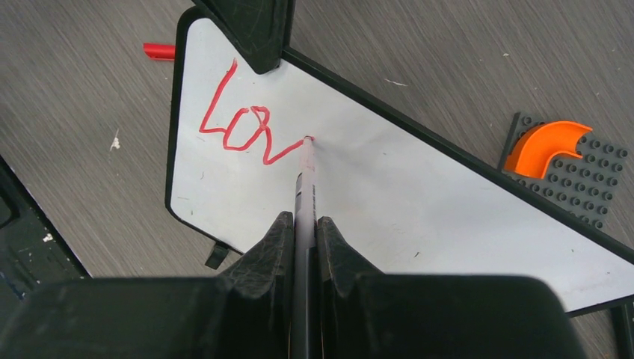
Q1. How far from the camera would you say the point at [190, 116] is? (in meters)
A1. Approx. 0.20 m

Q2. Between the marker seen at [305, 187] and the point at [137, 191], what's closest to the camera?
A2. The marker seen at [305, 187]

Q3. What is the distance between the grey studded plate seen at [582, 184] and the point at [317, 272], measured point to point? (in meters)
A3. Approx. 0.37 m

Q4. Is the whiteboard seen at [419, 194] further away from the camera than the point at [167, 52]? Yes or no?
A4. No

